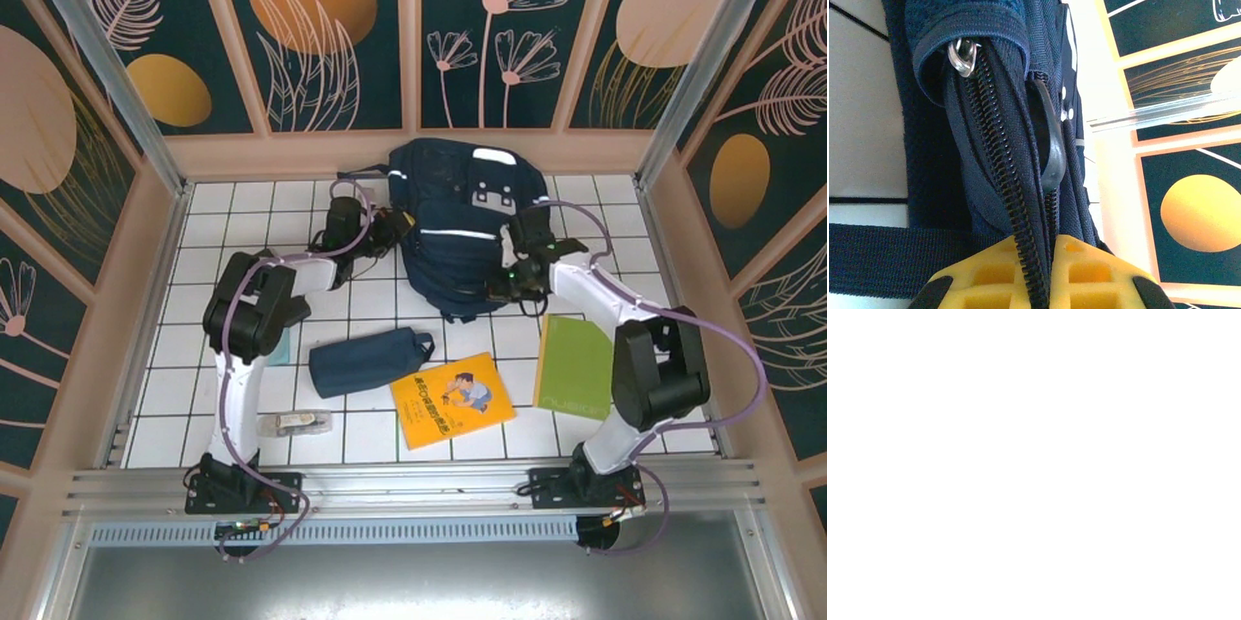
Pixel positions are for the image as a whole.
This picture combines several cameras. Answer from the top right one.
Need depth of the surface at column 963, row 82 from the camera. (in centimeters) The camera is 8.2 cm from the surface at column 963, row 82.
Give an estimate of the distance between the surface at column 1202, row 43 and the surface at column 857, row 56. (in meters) It's about 0.480 m.
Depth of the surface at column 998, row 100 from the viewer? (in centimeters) Close to 7.3 cm.
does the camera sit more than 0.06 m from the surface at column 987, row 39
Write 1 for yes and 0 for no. 1
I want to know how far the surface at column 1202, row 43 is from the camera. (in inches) Maybe 16.2 in.
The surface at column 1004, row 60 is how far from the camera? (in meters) Maybe 0.076 m.
